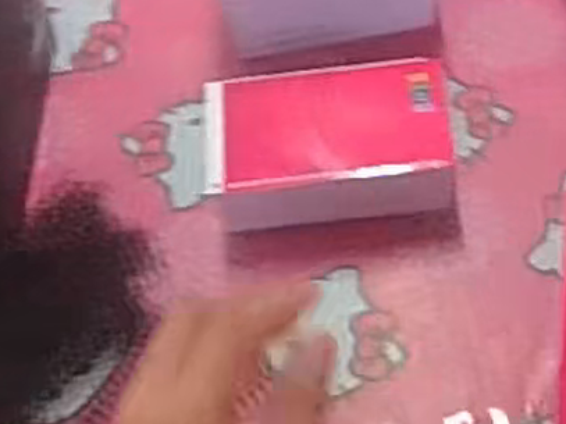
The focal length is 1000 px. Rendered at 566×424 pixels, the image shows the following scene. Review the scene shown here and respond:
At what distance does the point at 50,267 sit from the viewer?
2.058ft

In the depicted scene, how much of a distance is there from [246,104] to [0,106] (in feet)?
0.480

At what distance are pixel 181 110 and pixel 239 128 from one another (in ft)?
0.316

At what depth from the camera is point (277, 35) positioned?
64.7 cm

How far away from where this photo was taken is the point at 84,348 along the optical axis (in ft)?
1.976

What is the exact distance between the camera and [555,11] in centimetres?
68.9

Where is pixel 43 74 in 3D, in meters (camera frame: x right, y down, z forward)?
(-0.155, -0.090, 0.715)

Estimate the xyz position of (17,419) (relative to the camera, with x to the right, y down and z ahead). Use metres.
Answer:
(-0.144, 0.115, 0.583)

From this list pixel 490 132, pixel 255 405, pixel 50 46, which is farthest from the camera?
pixel 50 46

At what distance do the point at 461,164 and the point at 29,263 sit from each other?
0.876 ft

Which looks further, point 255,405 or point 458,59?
point 458,59

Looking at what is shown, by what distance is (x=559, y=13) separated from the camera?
68.7 centimetres

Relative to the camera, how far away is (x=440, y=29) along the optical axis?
694mm

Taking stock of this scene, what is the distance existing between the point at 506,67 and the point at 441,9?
70mm

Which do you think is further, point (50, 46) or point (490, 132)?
point (50, 46)

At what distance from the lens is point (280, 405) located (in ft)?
1.276

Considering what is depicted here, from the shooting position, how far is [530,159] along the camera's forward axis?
2.048 feet

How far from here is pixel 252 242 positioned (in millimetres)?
620

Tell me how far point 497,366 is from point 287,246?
0.489ft

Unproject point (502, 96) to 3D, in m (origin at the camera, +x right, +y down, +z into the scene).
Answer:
(0.145, -0.077, 0.656)

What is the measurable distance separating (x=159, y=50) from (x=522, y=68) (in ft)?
0.822

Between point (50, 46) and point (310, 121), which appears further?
point (50, 46)

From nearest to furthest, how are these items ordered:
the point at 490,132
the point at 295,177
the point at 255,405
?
the point at 255,405 → the point at 295,177 → the point at 490,132
